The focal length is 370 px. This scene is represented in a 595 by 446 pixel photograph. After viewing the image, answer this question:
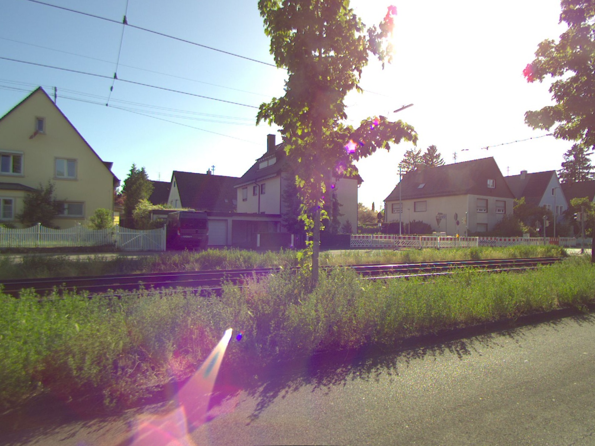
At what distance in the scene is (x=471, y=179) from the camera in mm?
47539

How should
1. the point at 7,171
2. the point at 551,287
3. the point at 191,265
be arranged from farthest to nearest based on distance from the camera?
1. the point at 7,171
2. the point at 191,265
3. the point at 551,287

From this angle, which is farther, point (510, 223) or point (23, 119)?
point (510, 223)

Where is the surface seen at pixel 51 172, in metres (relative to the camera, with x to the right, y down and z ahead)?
(-16.66, -3.30, 25.08)

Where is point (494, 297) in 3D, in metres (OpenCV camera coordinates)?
(3.41, 1.23, 6.26)

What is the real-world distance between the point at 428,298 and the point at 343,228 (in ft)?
98.8

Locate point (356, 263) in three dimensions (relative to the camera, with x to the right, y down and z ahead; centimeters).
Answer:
(253, 165, 1549)

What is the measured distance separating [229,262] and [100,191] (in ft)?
58.7

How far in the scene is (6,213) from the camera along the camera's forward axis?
23031mm

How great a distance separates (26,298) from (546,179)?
66589mm

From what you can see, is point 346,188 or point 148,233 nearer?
point 148,233

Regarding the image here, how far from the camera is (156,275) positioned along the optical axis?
11527mm

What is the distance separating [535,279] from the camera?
7.85 meters

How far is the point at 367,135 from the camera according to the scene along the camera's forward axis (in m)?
5.75

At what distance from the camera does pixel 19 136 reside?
79.7 ft

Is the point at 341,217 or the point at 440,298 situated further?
the point at 341,217

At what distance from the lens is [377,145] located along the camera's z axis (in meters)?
5.92

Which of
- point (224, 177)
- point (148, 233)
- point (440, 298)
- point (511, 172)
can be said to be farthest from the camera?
point (511, 172)

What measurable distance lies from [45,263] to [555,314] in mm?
12819

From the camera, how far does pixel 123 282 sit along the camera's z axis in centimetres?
1046

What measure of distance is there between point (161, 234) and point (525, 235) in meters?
37.1

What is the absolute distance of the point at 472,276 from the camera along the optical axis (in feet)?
27.3

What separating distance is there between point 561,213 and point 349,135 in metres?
64.8
